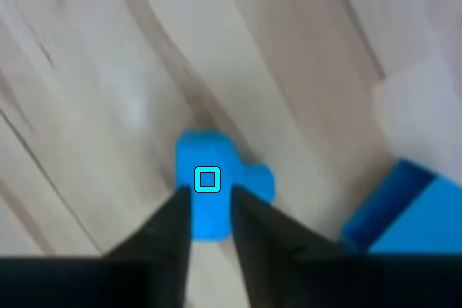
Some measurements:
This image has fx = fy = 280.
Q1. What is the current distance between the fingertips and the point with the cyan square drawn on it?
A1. 1.4 inches from the fingertips.

